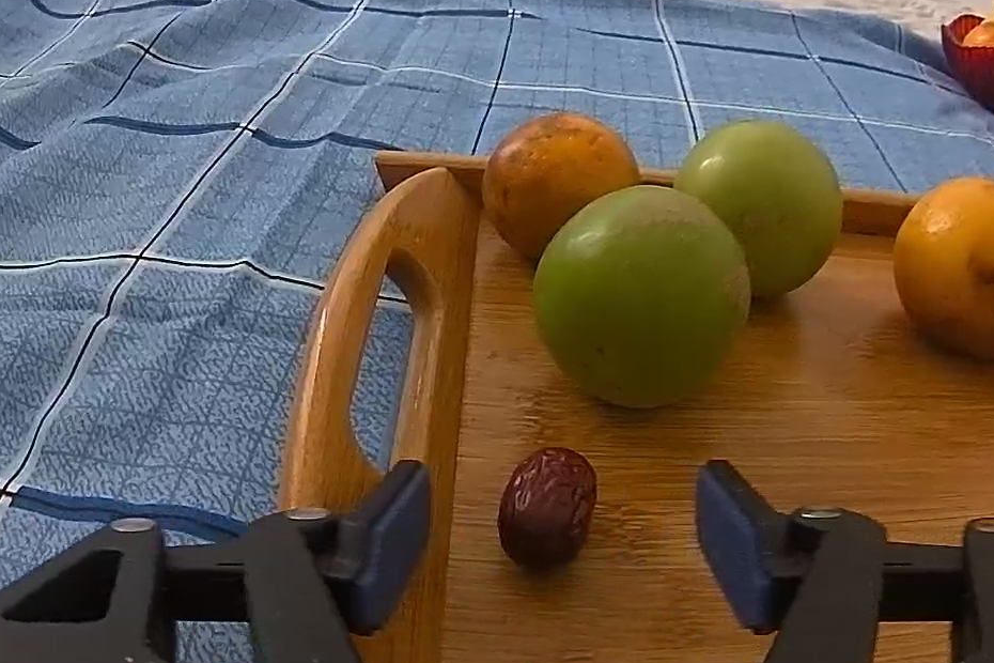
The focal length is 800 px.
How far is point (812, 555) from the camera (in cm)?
8.9
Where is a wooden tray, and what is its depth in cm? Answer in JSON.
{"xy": [829, 402], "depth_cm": 23.1}
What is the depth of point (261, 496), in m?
0.184
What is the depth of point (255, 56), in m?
0.435
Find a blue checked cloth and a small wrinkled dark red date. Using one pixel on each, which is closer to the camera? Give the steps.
Blue checked cloth: at (16, 306), depth ≈ 22.7 cm
Small wrinkled dark red date: at (550, 489), depth ≈ 17.2 cm
Comparison: 17.2 < 22.7
Closer to the camera: small wrinkled dark red date
